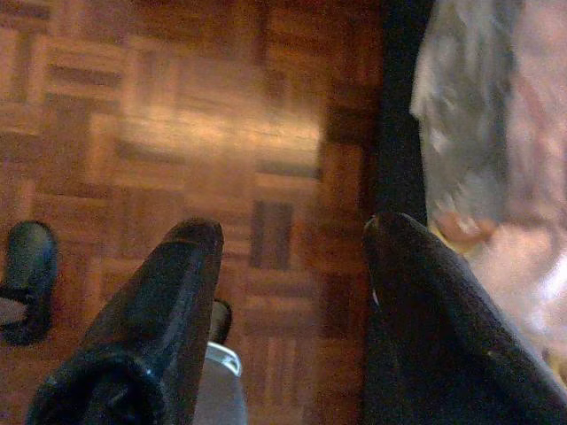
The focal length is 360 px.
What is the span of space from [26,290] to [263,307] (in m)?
0.397

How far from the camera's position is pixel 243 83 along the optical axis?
0.656 meters

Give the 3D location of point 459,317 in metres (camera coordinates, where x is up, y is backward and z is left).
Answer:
(-0.018, -0.060, -0.031)

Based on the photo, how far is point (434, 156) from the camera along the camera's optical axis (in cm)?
45.2

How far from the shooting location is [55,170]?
61.1 cm

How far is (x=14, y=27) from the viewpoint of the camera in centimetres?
60.5

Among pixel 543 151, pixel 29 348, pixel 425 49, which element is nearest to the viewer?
pixel 543 151

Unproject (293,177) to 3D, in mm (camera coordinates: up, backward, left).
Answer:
(60, -671, -29)

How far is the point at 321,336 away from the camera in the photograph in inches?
26.84

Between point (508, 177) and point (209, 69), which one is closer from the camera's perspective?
point (508, 177)

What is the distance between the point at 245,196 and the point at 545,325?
476 millimetres

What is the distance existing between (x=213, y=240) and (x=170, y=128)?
0.597 meters

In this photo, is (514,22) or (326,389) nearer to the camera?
(514,22)

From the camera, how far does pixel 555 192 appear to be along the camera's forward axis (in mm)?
303

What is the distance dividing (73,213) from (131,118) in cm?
19.4

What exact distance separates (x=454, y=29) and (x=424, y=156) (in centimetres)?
15.2

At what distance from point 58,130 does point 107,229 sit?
18.9cm

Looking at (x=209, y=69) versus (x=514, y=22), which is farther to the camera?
(x=209, y=69)

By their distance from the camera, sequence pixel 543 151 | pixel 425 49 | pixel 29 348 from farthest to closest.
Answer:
pixel 29 348
pixel 425 49
pixel 543 151

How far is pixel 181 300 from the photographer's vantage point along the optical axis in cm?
6.2

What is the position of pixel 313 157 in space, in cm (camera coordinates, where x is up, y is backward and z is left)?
(9.9, -67.4, -6.6)

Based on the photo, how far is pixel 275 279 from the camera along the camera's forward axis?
0.669 metres

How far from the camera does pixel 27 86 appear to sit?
1.991ft
